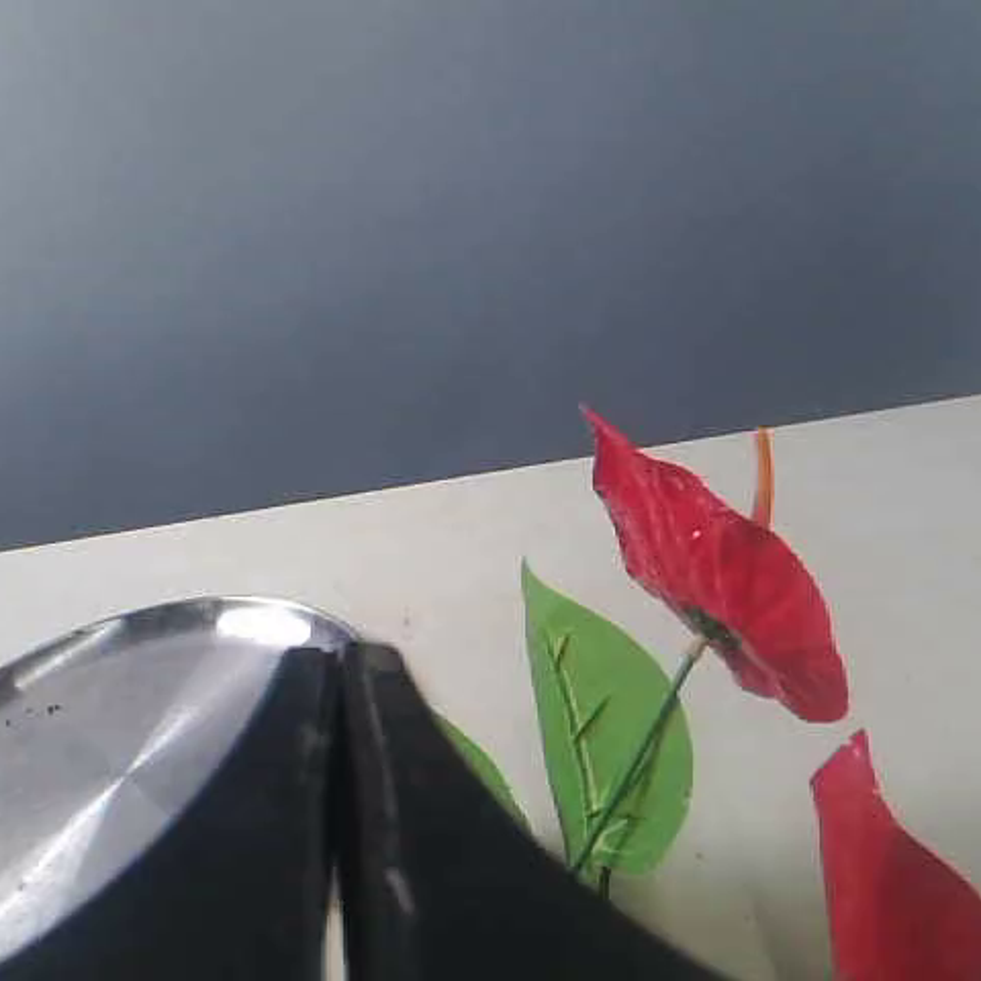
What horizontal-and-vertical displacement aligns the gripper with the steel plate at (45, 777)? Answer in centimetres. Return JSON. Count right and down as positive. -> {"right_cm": -13.6, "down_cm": 23.5}
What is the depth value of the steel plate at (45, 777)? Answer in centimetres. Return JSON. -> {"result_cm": 47.0}
